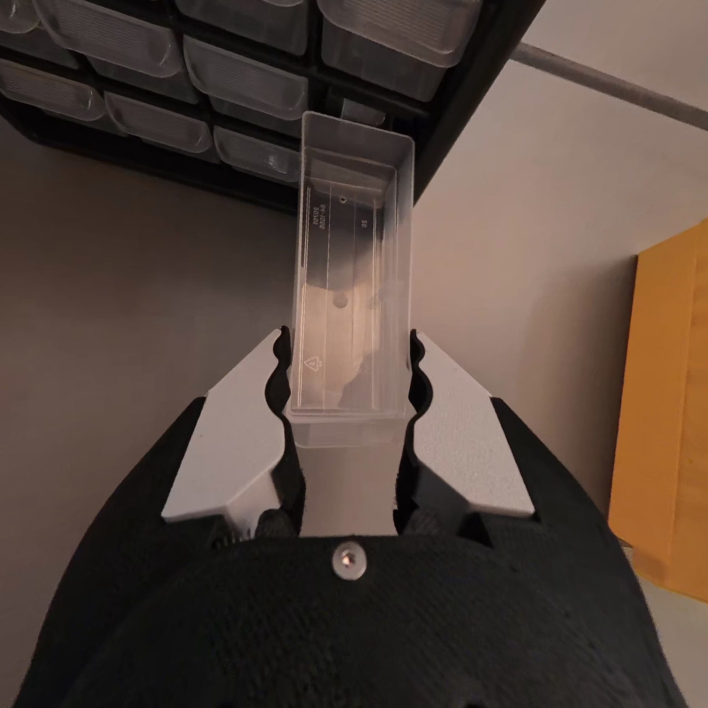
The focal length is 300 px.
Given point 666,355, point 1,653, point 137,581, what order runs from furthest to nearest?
1. point 666,355
2. point 1,653
3. point 137,581

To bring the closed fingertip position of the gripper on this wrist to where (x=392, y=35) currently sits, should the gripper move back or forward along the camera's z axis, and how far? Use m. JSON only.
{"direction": "back", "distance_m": 0.047}

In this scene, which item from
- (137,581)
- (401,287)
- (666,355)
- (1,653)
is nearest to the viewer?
(137,581)

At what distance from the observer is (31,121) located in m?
0.191

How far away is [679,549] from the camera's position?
20.5 cm

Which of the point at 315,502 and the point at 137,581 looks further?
the point at 315,502

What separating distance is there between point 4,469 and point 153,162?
0.223 metres

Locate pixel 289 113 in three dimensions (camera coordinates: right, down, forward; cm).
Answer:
(-3.2, -11.9, 14.7)

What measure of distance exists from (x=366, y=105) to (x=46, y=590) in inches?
13.35

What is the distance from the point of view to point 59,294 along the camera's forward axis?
0.671 ft

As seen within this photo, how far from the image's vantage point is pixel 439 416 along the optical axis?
8.4 cm

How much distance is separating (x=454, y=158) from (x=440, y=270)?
0.352ft

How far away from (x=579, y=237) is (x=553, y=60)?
18.8 cm

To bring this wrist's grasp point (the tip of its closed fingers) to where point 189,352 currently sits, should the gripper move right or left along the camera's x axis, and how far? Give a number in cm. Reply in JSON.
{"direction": "left", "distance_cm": 11.8}

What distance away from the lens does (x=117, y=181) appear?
8.59 inches

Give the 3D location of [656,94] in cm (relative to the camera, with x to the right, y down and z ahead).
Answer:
(32.9, -28.2, 32.3)

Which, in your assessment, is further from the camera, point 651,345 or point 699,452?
point 651,345

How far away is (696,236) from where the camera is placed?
244mm

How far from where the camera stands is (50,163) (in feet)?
0.694

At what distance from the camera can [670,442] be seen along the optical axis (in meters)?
0.226

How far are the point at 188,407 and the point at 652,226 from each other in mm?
440

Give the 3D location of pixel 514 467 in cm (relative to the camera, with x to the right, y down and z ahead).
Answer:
(3.8, 2.7, 7.0)

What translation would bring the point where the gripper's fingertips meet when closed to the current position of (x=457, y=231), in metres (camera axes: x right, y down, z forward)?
(0.094, -0.095, 0.111)

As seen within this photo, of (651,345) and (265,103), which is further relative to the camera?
(651,345)

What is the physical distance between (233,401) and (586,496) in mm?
91

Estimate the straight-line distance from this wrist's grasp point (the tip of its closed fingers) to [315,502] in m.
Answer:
0.144

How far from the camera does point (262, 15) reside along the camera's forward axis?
0.388ft
